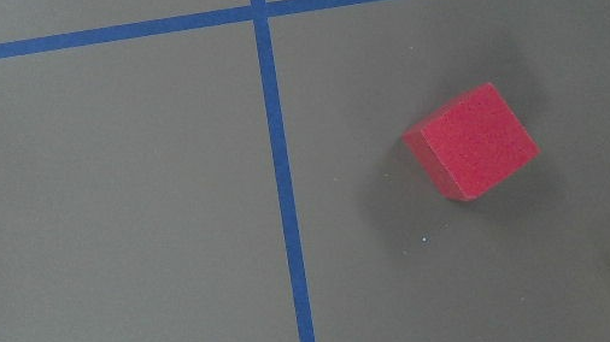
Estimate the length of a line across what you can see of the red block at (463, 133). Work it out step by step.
Physical size: about 5.1 cm
Edge pixels: (444, 106), (498, 182)
Apparent size = sqrt((498 - 444)^2 + (182 - 106)^2) = 93 px
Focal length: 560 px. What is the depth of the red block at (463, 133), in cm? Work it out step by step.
Distance = focal length * physical size / apparent size = 560 * 5.1 / 93 = 30.7 cm
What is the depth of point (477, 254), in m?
0.362
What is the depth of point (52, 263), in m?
0.371
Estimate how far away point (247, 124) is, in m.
0.369
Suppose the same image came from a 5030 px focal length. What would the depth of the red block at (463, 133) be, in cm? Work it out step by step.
Distance = focal length * physical size / apparent size = 5030 * 5.1 / 93 = 275.8 cm
